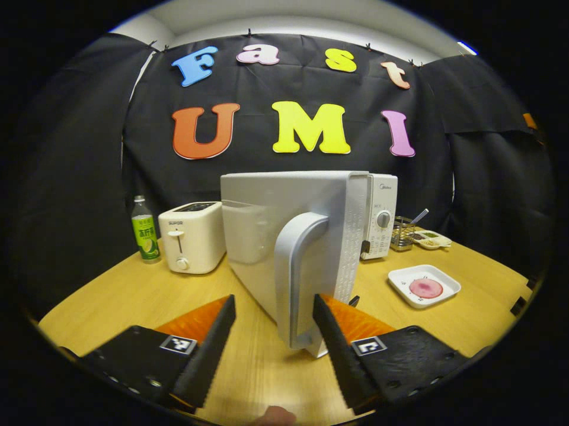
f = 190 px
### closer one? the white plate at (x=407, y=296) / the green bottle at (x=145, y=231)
white plate

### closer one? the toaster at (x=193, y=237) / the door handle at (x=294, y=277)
door handle

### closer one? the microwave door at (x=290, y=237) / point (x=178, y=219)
microwave door at (x=290, y=237)

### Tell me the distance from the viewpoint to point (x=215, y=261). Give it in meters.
0.409

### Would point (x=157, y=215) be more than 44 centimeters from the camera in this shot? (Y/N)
Y.

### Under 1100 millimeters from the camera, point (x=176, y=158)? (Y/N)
Y.

